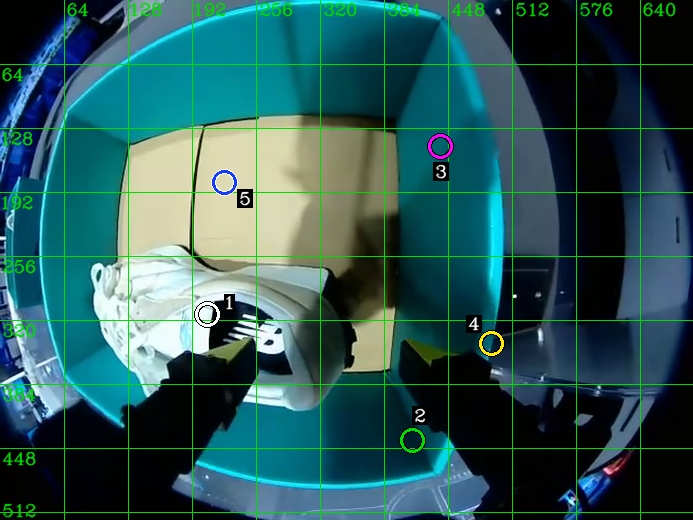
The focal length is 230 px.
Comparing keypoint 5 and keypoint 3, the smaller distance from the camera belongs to keypoint 3.
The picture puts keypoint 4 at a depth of 8 centimetres.
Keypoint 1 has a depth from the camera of 13 centimetres.
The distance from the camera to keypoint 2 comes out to 12 centimetres.
